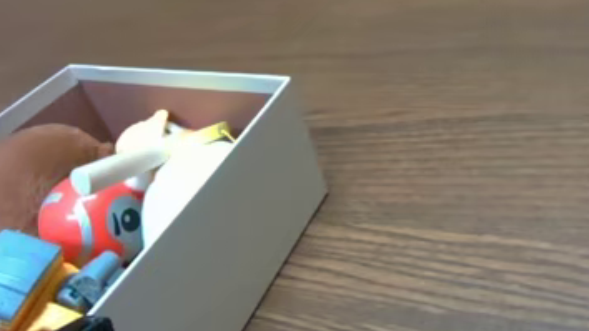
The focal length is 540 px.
(1) Figure out the depth difference between the spot at pixel (529, 55) and the closer spot at pixel (411, 323)
Solution: around 15.3 centimetres
(2) I want to know how far the spot at pixel (581, 130) is from the camera.
Solution: around 34.3 centimetres
(3) Can you tell how far the spot at pixel (561, 165) is from the camera?
Solution: around 32.5 centimetres
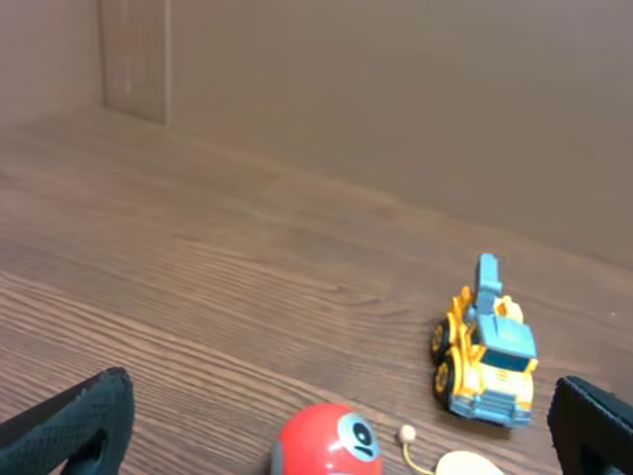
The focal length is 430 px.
(4) I want to know how far the spot at pixel (389, 434) is from the camera.
Solution: around 28.4 centimetres
(5) Can you tell how far the spot at pixel (389, 316) is from the camera?
Solution: around 38.7 centimetres
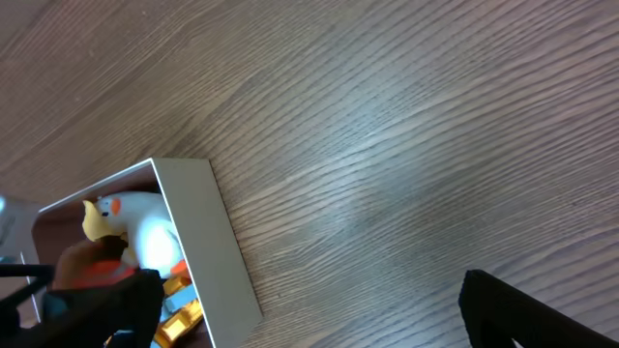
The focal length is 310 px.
(6) I want to know how far the spot at pixel (312, 192) is from the camera.
Solution: around 33.5 centimetres
(7) Can you tell how far the spot at pixel (477, 265) is from the camera?
Solution: around 29.4 centimetres
